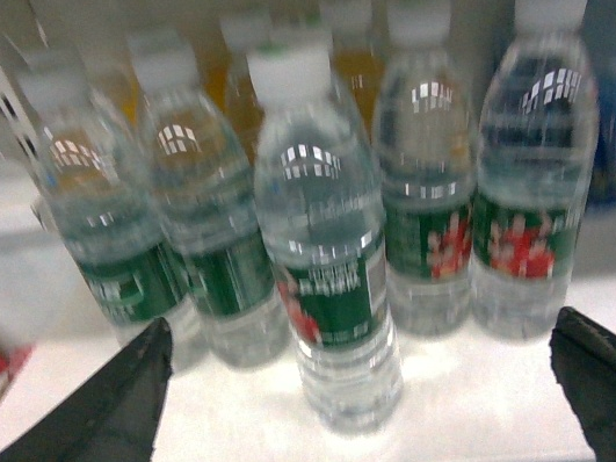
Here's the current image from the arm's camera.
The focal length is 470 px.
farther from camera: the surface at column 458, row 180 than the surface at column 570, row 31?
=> Yes
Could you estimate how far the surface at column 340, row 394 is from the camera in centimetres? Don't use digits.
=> Twenty-six centimetres
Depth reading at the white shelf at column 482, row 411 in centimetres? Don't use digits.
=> Thirty centimetres
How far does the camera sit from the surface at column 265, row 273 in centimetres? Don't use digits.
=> Thirty centimetres
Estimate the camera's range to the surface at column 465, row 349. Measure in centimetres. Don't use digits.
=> Thirty-four centimetres
